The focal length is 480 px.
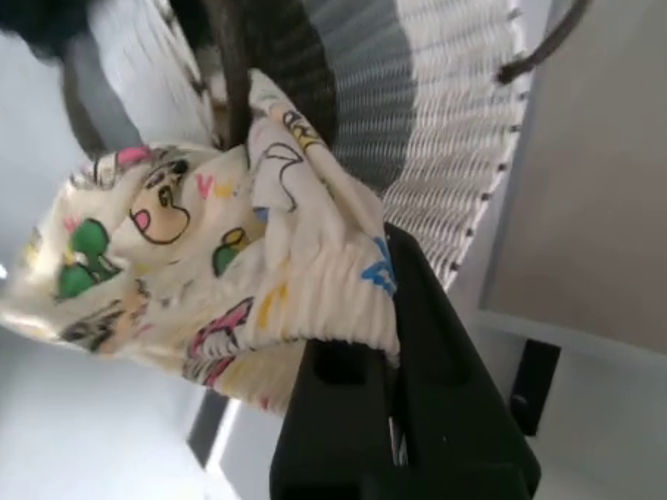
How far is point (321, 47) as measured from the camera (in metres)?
0.634

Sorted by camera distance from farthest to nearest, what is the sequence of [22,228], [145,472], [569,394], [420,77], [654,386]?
[569,394] → [654,386] → [145,472] → [22,228] → [420,77]

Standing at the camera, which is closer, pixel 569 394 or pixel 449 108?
pixel 449 108

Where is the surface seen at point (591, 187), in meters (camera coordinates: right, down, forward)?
(0.520, -0.126, 0.955)

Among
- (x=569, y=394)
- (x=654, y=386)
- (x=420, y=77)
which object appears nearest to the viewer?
(x=420, y=77)

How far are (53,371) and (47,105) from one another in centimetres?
36.1

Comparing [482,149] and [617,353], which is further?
[617,353]

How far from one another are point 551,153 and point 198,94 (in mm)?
952

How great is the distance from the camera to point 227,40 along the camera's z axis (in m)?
0.213

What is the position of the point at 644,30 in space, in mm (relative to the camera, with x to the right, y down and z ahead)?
(634, -450, 960)

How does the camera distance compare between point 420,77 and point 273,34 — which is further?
point 273,34

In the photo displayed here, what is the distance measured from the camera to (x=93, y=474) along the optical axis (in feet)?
2.316

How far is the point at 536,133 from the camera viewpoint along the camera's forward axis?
1.075 metres

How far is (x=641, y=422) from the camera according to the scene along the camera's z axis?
89.5 cm

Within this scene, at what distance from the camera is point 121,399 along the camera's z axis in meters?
0.706

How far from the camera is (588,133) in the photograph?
0.989 metres

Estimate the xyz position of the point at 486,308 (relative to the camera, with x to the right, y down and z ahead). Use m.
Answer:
(0.342, 0.130, 1.063)

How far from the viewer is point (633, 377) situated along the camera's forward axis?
0.921 metres

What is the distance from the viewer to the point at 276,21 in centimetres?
62.6

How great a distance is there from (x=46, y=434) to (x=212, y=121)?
0.616m

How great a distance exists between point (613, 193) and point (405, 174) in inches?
24.05

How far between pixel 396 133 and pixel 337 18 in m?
0.168

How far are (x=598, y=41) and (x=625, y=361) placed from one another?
680 millimetres
